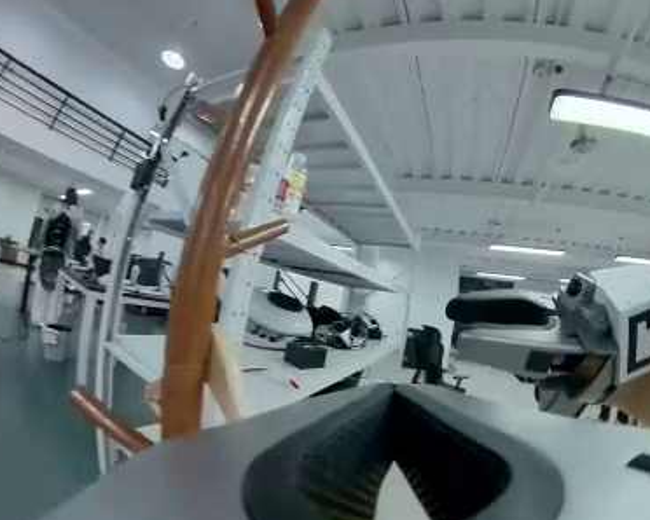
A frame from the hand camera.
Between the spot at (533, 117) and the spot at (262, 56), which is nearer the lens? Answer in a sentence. The spot at (262, 56) and the spot at (533, 117) differ in depth, and the closer of them is the spot at (262, 56).
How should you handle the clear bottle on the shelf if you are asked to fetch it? Grip gently and keep it upright.
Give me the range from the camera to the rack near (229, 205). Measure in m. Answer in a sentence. The z-distance from the camera to the rack near (229, 205) is 0.19 meters.
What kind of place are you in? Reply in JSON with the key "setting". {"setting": "large indoor workshop or lab"}
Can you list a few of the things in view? Wooden stand, metal shelves, bottle, ceiling lights, railing.
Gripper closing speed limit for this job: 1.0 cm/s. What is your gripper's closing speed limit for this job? The gripper's closing speed limit is 1.0 cm/s.
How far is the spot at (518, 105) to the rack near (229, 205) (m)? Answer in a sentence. The distance separating the spot at (518, 105) and the rack near (229, 205) is roughly 2.33 meters.
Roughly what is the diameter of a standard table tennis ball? About 40 millimetres.
